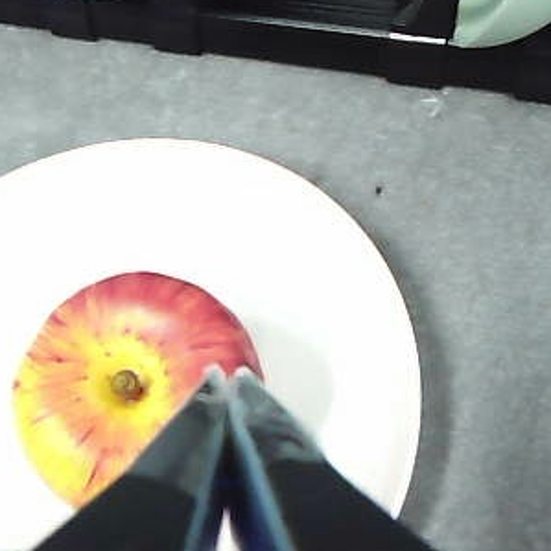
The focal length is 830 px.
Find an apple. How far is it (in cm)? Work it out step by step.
Pixel: (118, 408)
Endpoints: (23, 443), (211, 297)
Size in pixels = √((211 - 23)² + (443 - 297)²) = 238 px
Real size ≈ 6.2 cm
Depth = focal length × real size / size in pixels = 830 × 6.2 / 238 = 21.6 cm
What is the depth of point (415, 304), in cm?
28.9
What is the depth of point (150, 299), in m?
0.226
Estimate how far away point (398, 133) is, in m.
0.332
